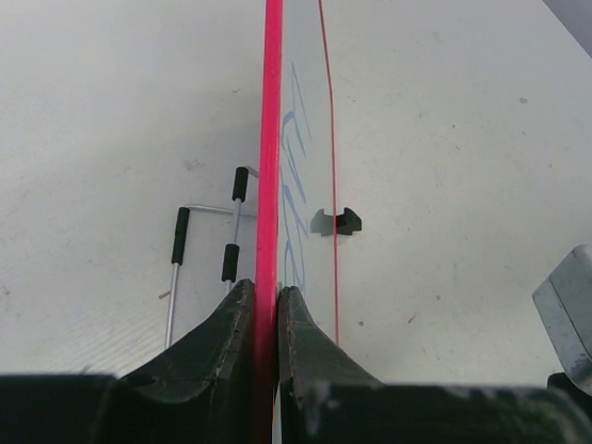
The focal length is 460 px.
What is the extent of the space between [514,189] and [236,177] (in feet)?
1.119

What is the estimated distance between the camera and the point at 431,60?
1.981 feet

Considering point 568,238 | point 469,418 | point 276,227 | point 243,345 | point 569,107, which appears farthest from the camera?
point 569,107

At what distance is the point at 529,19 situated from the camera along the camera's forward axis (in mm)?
695

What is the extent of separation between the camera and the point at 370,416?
0.032m

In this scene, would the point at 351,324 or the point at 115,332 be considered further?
the point at 351,324

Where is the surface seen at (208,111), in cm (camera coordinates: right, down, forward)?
(-9.0, -11.3, 47.9)

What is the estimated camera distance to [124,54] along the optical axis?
1.556 feet

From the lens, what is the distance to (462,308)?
1.588ft

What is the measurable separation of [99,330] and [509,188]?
479mm

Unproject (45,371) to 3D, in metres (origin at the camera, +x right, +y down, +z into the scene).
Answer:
(-0.197, 0.118, 0.350)

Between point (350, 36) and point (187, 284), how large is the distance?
0.367 m

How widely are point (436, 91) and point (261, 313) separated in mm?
533

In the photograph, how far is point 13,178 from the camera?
39.7cm

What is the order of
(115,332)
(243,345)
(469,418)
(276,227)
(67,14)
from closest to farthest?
1. (469,418)
2. (243,345)
3. (276,227)
4. (115,332)
5. (67,14)

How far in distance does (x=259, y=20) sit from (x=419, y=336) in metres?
0.394

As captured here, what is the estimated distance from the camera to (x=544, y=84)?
653 mm

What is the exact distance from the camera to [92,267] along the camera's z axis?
15.36 inches

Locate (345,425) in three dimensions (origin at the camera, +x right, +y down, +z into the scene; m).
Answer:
(0.003, 0.014, 0.031)

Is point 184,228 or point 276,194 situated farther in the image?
point 184,228

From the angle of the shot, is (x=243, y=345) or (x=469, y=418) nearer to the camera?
(x=469, y=418)

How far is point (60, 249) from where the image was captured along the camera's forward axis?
38.8cm

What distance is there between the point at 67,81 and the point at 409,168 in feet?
1.205
